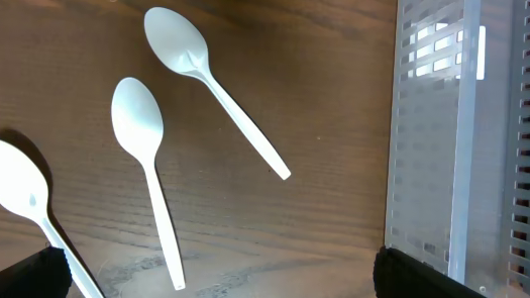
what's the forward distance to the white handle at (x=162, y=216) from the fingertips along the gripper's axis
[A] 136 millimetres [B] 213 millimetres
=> A
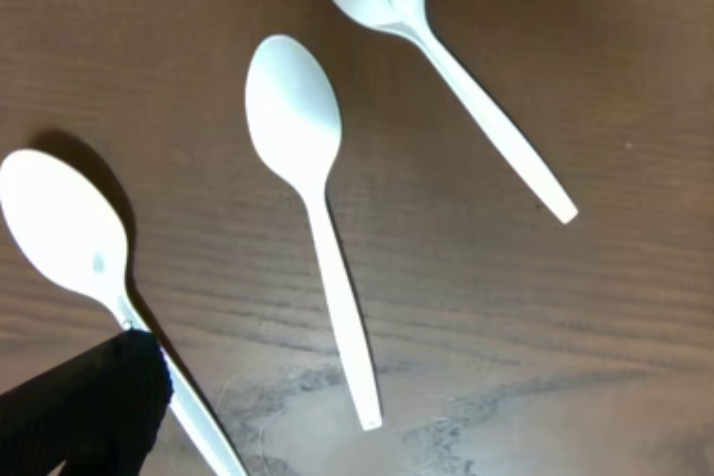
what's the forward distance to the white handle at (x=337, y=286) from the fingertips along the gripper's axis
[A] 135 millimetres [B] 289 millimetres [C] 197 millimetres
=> A
